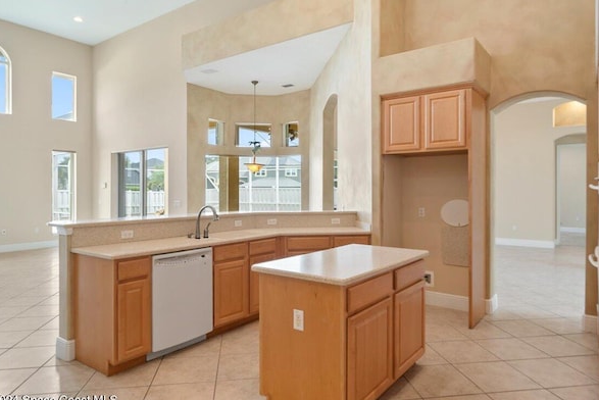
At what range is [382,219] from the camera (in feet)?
14.3

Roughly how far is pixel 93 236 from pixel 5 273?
4.43m

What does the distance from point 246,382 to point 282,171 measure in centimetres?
652

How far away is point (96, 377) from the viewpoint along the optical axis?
9.29 feet

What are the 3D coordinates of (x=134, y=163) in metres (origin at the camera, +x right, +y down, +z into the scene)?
(-3.99, -0.88, 9.30)

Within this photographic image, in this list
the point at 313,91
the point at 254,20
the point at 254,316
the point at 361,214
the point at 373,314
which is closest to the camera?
the point at 373,314

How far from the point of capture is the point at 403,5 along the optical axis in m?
4.75

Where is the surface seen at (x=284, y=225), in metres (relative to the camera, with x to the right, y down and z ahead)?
(-0.19, 0.31, 4.73)

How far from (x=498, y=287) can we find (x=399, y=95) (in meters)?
3.19

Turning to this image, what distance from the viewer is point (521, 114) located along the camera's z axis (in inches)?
356

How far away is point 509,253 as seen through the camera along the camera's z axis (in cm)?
817

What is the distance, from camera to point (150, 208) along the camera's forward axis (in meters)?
8.96

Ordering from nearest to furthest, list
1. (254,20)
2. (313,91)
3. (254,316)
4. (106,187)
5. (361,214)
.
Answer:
(254,316)
(361,214)
(254,20)
(313,91)
(106,187)

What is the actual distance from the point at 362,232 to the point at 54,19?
8.64 metres

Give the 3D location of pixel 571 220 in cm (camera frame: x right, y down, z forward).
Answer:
(846, 65, 1165)

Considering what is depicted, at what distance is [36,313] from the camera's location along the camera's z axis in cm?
427

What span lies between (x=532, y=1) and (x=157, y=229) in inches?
177

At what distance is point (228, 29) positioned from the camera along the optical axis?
609 centimetres

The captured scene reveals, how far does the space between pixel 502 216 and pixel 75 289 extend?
935 centimetres

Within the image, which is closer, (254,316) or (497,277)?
(254,316)

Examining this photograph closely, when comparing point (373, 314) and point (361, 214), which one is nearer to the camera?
point (373, 314)

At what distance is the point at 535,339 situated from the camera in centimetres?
348

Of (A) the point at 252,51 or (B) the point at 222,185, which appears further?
(B) the point at 222,185
